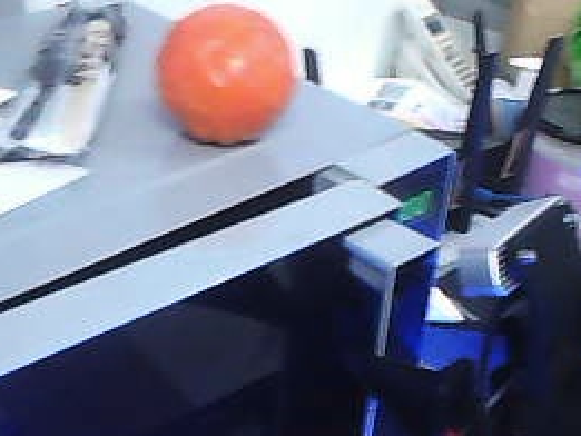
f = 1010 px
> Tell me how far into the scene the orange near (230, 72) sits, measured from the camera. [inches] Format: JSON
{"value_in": 20.3}
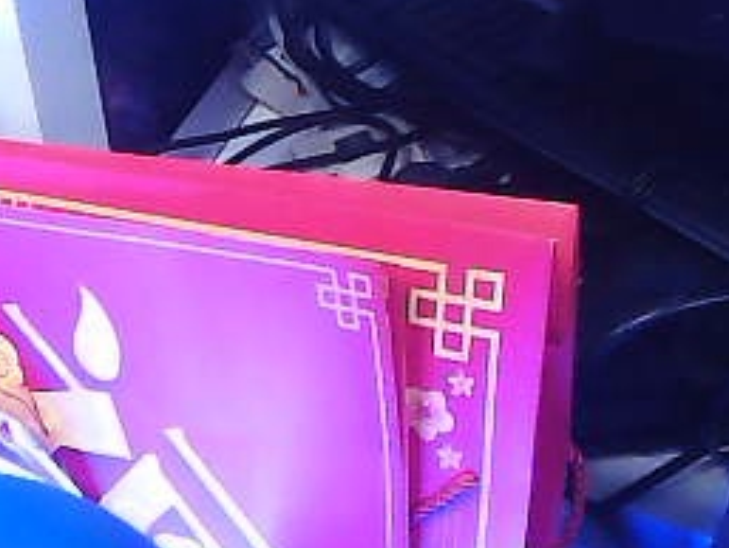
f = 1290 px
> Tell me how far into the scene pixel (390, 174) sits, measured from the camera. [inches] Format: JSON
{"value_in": 31.5}
